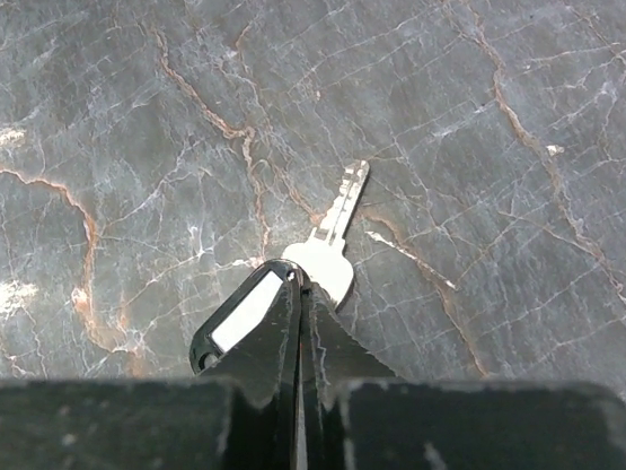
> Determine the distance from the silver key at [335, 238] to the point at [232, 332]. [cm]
4.5 cm.
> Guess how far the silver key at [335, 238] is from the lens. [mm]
161 mm.
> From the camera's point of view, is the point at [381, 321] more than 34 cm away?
No.
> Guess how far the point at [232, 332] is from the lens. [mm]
156 mm.
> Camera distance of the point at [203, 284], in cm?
16.6 cm.
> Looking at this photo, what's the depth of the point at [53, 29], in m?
0.201 m.
